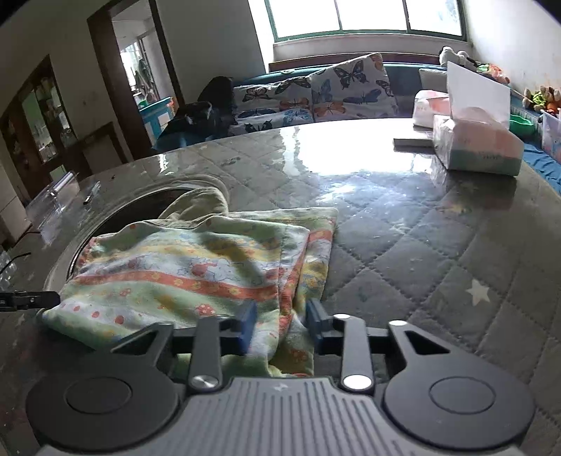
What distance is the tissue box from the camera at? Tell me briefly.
Roughly 23.9 centimetres from the viewpoint.
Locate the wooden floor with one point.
I can't answer that: there isn't a wooden floor in the photo.
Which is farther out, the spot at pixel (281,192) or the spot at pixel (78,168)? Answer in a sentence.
The more distant is the spot at pixel (78,168).
